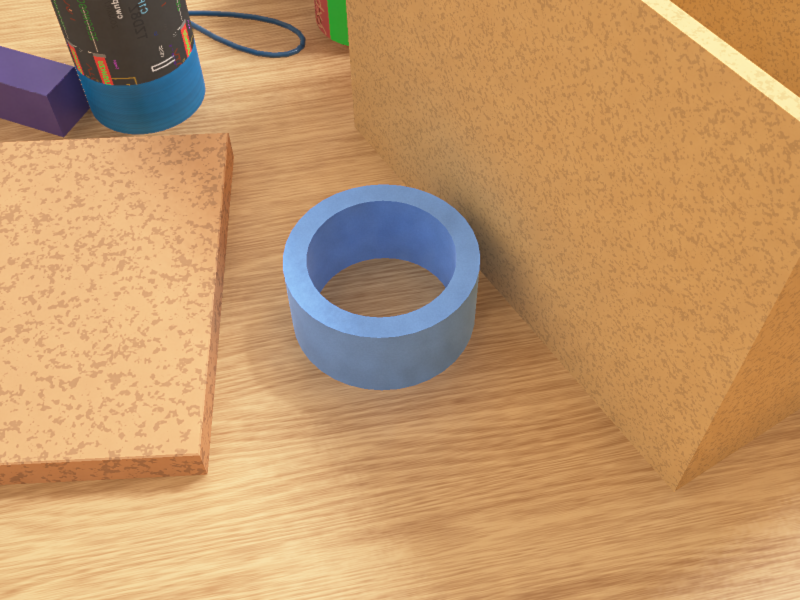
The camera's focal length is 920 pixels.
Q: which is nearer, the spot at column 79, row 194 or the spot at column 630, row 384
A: The spot at column 630, row 384
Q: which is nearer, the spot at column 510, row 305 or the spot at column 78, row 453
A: The spot at column 78, row 453
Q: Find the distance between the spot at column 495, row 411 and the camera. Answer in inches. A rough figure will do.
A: 18 inches
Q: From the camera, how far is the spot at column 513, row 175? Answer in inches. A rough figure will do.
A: 17 inches
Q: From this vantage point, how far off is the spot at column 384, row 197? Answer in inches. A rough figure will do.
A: 19 inches
